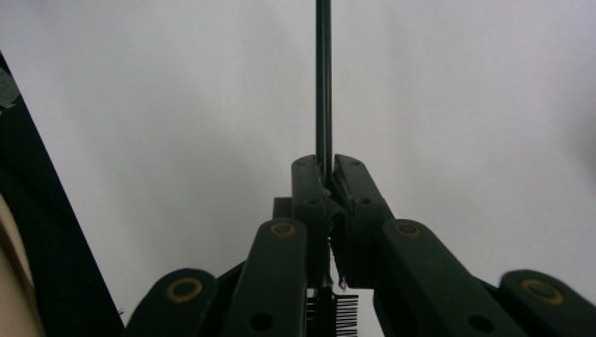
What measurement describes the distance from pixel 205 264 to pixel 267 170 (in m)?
0.068

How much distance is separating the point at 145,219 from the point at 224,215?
0.162 feet

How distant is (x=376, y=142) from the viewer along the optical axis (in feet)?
0.605

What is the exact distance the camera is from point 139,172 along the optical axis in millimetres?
191

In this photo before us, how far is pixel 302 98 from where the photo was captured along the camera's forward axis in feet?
0.620

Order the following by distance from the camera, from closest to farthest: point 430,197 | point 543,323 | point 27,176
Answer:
point 543,323 → point 430,197 → point 27,176

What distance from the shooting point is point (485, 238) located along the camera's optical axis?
0.176 m

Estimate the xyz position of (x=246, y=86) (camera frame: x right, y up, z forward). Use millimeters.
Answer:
(-32, 51, 192)

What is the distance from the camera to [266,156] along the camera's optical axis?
0.616ft

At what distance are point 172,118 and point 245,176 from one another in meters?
0.059

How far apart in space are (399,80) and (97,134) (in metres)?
0.192

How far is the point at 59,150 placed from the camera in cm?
19.3

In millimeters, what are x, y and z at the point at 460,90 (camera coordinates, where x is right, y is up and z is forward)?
(98, 47, 184)

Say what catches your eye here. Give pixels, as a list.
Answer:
- rod [322, 69]

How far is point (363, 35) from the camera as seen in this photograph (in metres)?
0.190

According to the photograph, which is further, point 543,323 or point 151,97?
point 151,97

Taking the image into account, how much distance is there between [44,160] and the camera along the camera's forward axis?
0.204m

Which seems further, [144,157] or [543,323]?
[144,157]
